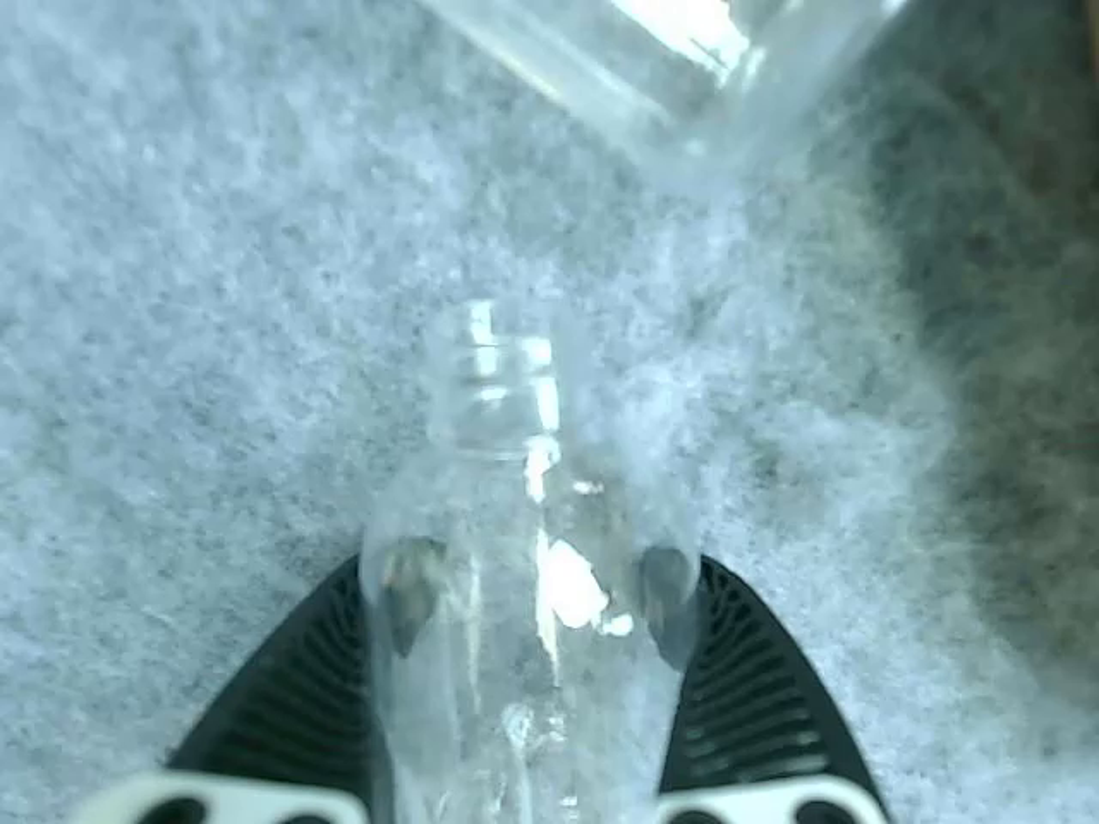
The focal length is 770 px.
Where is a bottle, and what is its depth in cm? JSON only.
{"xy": [533, 636], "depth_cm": 10.0}
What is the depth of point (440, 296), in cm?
10.2
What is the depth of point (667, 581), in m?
0.10
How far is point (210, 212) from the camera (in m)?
0.10
